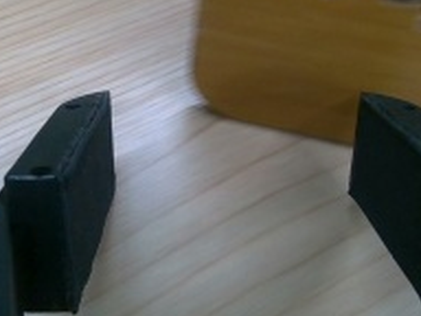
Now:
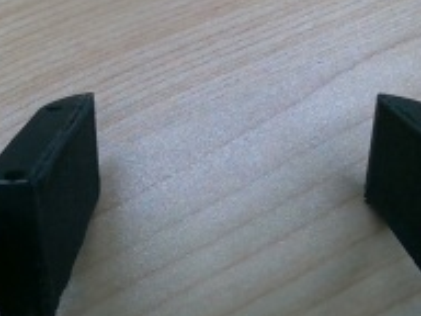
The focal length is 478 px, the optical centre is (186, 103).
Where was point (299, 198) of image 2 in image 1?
[161, 263]
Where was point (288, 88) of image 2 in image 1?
[160, 141]
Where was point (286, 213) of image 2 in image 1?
[146, 281]
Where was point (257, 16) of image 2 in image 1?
[134, 61]
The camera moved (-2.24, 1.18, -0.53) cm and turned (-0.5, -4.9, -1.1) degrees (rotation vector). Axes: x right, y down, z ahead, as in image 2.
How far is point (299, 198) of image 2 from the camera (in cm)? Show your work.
Same point in image 1: (161, 263)
Lens distortion: small
With the camera's turn undone = (161, 263) rotated by (0.5, 4.9, 1.1) degrees = (199, 258)
Disparity in x = 199 - 299 = -100 px
Pixels from centre = 199 - 186 = 13 px
Depth = (focal length * move right - pixels from centre * move ahead) / disparity = (478 * (-2.24) - 13 * (-0.53)) / (-100) = (-1070.72 - (-6.89)) / (-100) = -1063.83 / (-100) = 10.6 cm
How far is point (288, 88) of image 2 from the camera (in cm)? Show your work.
Same point in image 1: (160, 141)
Lens distortion: small
With the camera's turn undone = (160, 141) rotated by (0.5, 4.9, 1.1) degrees = (200, 137)
Disparity in x = 200 - 288 = -88 px
Pixels from centre = 200 - 186 = 14 px
Depth = (focal length * move right - pixels from centre * move ahead) / disparity = (478 * (-2.24) - 14 * (-0.53)) / (-88) = (-1070.72 - (-7.42)) / (-88) = -1063.3 / (-88) = 12.1 cm
